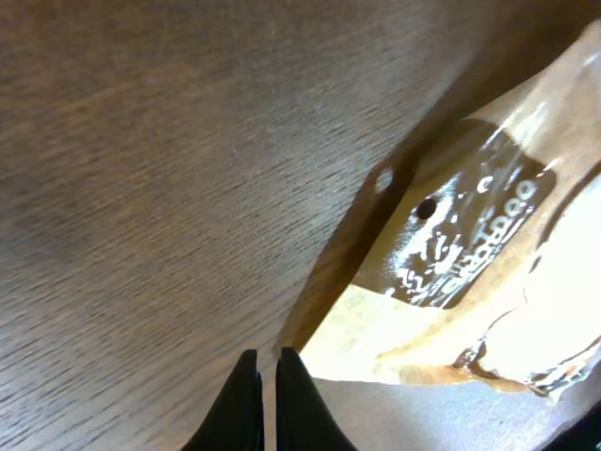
Along the camera's viewing axis, the packet seen at (x=512, y=262) is 17.7 cm out.
Horizontally, the packet seen at (x=512, y=262) is offset from the gripper to the right.
